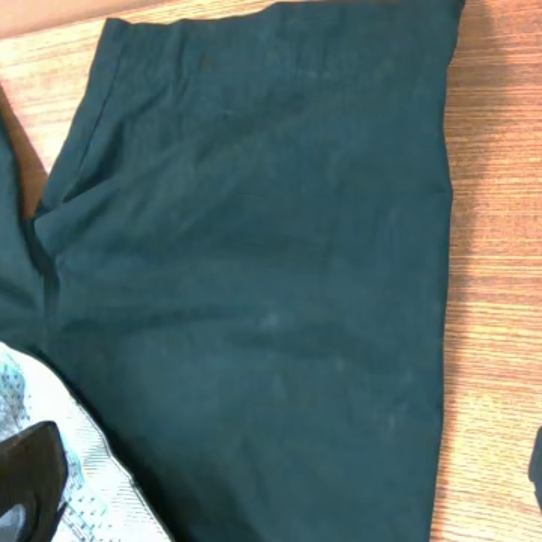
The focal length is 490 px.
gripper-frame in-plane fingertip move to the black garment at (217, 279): 0.059 metres left, then 0.062 metres down
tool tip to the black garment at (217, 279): 0.222 metres
